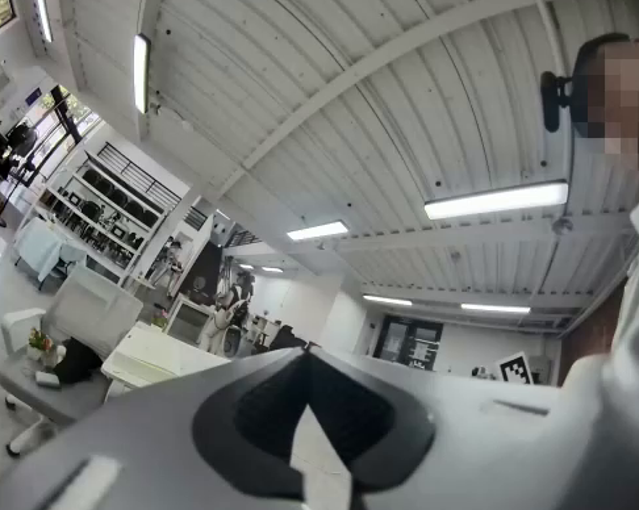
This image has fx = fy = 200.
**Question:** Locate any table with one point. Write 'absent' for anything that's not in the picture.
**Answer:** x=157, y=358

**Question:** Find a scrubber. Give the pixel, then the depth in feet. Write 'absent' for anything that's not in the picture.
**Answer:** absent

